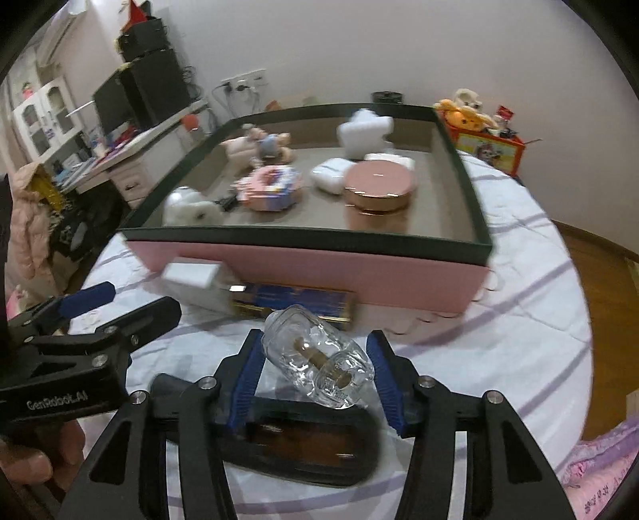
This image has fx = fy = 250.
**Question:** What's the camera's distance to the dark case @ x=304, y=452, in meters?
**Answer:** approximately 0.096 meters

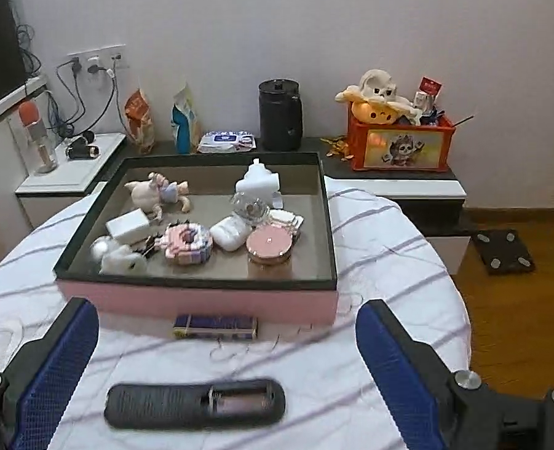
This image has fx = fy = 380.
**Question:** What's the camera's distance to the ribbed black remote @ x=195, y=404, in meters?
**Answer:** approximately 0.276 meters

